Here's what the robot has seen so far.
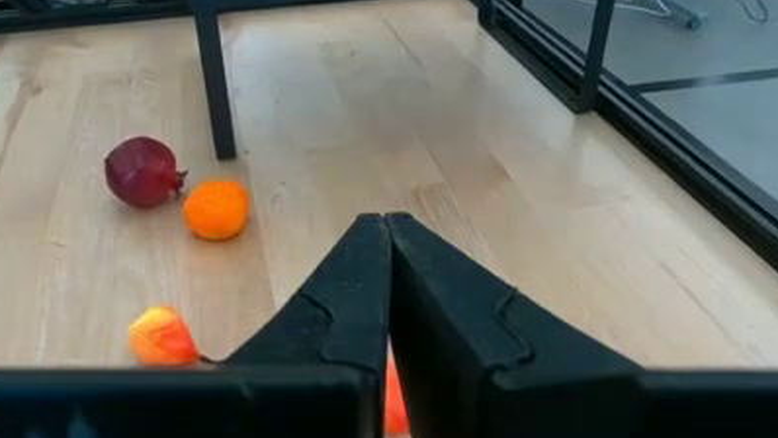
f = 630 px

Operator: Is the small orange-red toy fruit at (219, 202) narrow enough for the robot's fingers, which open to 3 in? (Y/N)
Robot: Y
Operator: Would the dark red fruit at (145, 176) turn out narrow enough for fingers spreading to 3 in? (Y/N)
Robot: Y
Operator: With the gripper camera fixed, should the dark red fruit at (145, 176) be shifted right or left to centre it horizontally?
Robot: right
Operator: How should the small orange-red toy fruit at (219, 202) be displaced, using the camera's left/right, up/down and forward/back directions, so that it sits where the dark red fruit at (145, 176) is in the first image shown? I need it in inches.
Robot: 2.1 in left; 0.6 in up; 0.7 in forward
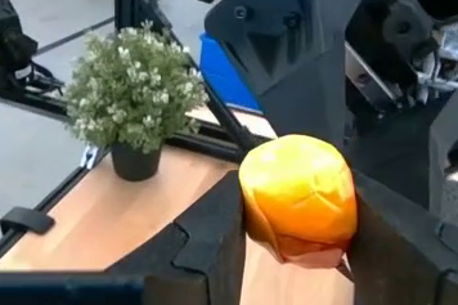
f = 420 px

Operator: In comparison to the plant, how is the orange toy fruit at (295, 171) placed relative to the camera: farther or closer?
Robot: closer
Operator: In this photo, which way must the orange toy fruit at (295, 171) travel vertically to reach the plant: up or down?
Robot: up
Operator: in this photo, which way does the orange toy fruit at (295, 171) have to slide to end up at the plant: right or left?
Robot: left
